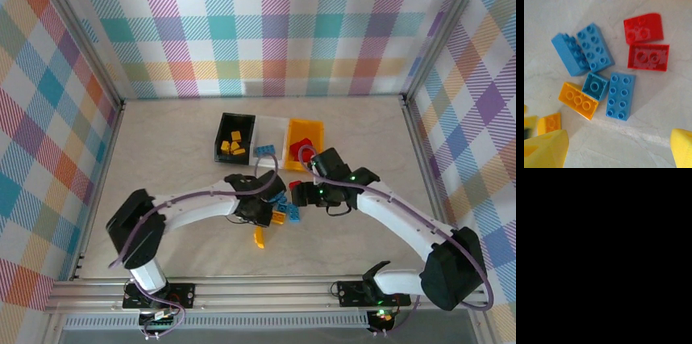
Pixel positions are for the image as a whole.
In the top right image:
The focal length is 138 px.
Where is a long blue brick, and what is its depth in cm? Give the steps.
Pixel: (621, 96)
Endpoints: (617, 118), (623, 73)
Apparent size = √((623 - 617)² + (118 - 73)²) = 45 px
Real size ≈ 6.1 cm
Depth = focal length × real size / apparent size = 138 × 6.1 / 45 = 18.7 cm
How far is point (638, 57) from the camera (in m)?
0.17
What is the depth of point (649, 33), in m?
0.17
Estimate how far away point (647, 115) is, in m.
0.20
